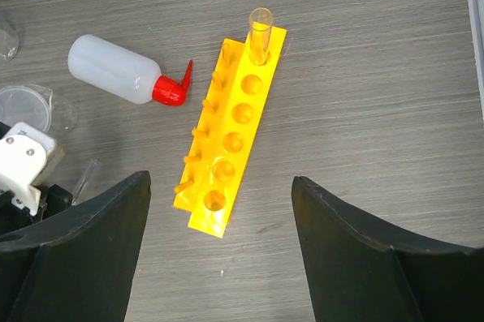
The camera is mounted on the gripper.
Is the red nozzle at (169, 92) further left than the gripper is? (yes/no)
yes
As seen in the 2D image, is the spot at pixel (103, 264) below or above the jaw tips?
The spot at pixel (103, 264) appears below the jaw tips in the 2D image.
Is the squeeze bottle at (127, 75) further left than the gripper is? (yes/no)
yes
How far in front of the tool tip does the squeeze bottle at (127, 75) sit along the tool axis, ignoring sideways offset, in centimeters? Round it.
It's 23 cm.
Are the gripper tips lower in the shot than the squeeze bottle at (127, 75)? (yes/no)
Yes.
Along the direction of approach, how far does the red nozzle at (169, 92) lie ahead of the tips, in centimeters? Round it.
About 21 cm, forward only.
